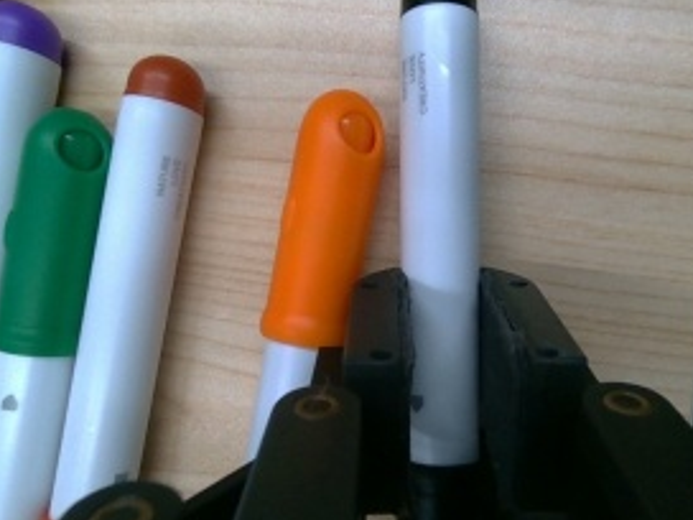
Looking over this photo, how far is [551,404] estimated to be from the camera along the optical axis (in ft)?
0.220

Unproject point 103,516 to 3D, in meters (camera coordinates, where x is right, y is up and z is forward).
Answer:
(-0.024, -0.026, 0.056)

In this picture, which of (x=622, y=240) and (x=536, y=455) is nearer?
(x=536, y=455)

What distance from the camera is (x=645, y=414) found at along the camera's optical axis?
62 millimetres

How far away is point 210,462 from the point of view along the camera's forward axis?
117 millimetres

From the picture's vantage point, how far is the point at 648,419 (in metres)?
0.061

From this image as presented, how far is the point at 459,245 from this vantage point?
0.274 feet

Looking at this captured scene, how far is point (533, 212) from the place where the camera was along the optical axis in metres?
0.109

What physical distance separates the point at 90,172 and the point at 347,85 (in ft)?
0.174

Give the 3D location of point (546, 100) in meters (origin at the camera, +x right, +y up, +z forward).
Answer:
(0.041, 0.032, 0.110)

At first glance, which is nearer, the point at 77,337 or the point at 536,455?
the point at 536,455

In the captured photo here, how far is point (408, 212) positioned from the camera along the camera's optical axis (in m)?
0.086

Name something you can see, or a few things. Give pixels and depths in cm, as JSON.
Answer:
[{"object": "black-capped marker", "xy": [436, 177], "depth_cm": 8.4}, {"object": "orange-capped marker", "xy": [324, 225], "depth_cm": 10.0}]

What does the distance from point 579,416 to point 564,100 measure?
0.226 feet

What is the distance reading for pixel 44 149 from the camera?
0.109 meters

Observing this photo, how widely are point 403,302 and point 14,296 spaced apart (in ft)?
0.249

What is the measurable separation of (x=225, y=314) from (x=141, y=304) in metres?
0.017
